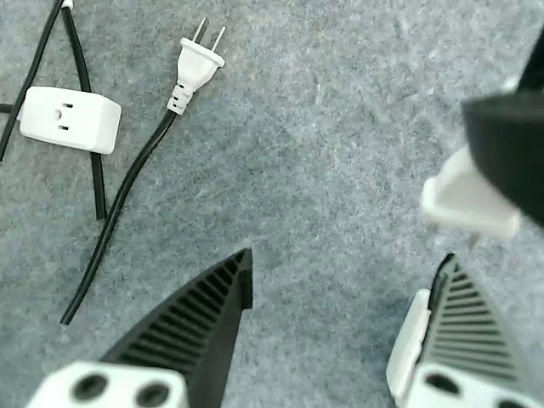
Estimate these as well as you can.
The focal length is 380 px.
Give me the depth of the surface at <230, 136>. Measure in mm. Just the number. 210
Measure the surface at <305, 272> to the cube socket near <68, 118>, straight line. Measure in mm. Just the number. 147
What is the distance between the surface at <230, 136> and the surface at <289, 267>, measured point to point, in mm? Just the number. 78
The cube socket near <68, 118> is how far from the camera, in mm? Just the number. 201
